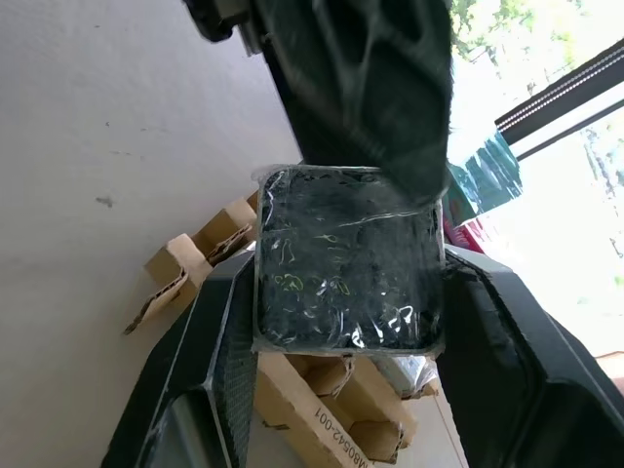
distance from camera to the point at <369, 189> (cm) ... 9.1
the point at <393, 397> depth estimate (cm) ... 24.2
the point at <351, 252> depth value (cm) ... 8.8
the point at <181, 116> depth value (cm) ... 27.9
